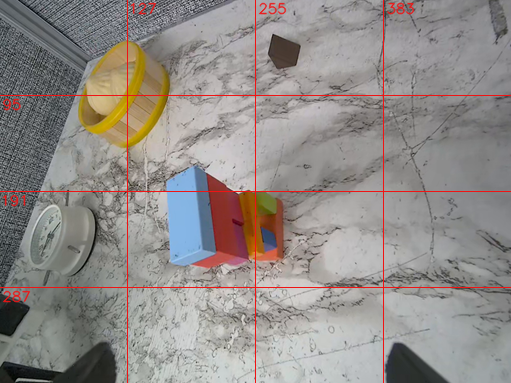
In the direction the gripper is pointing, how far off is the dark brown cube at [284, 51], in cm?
Looking down the gripper's axis, the fingertips are behind the dark brown cube at [284, 51] by 33.4 centimetres.

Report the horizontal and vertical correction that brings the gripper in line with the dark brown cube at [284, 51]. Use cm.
In the plane normal to the approach direction, the tool must move to align with the dark brown cube at [284, 51] by 4.6 centimetres to the right and 8.7 centimetres up.

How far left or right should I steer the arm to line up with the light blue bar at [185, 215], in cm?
The sideways correction needed to align the end effector with the light blue bar at [185, 215] is 4.3 centimetres to the left.

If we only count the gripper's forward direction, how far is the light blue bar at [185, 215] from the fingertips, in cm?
Along where the gripper points, the separation between its tips and the light blue bar at [185, 215] is 10.6 centimetres.

